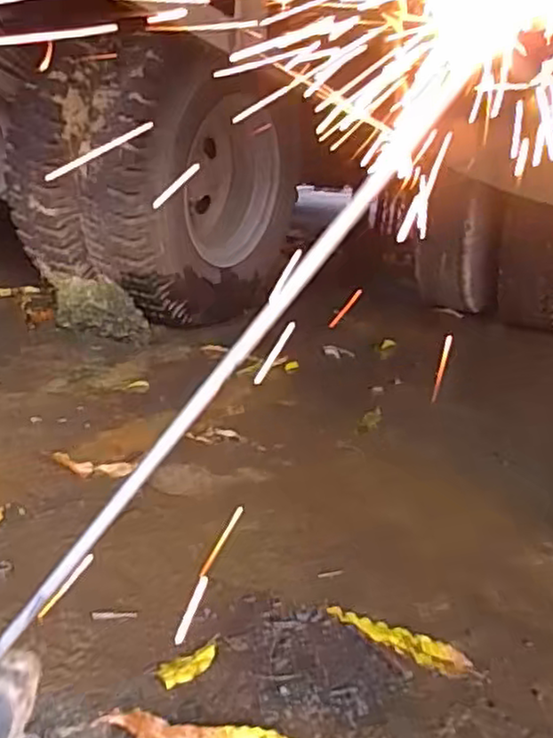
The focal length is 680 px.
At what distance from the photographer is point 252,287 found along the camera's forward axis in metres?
1.82

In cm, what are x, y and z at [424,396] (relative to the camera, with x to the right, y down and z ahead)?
(31.0, 5.5, 144.9)

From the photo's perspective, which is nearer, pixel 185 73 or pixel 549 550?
pixel 549 550

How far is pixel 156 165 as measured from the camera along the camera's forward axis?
1.37 meters

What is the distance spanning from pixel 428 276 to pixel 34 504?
1.53m

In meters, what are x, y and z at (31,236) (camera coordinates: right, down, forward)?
(-0.580, -0.314, 1.555)

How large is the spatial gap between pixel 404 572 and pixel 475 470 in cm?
33.5

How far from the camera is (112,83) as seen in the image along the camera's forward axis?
1388 millimetres

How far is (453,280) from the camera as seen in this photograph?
2.09m

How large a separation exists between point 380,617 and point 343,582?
0.205 feet

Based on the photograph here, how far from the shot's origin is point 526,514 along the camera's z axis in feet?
3.32

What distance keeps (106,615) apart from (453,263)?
1607 mm

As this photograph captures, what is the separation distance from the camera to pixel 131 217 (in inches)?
55.92

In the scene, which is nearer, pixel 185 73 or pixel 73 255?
pixel 185 73

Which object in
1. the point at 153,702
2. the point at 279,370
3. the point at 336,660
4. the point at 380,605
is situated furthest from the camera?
the point at 279,370

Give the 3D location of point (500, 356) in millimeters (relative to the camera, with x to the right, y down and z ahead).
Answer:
(723, -44, 2233)

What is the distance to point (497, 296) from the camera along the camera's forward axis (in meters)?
2.03

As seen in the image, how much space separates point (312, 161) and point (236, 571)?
125.8 cm

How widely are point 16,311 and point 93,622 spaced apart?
1145 millimetres

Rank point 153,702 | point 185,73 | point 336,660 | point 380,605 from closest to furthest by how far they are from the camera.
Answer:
point 153,702
point 336,660
point 380,605
point 185,73

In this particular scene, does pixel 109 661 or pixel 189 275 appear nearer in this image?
pixel 109 661

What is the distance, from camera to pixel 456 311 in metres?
2.24

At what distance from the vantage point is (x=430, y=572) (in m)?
0.85
